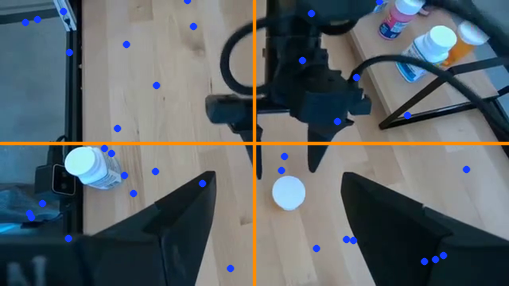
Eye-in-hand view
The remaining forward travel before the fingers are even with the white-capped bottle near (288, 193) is 21.5 centimetres.
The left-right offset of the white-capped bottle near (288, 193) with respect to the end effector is 3.7 centimetres right.
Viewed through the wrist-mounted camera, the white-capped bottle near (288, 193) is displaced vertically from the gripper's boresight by 13.7 centimetres down.
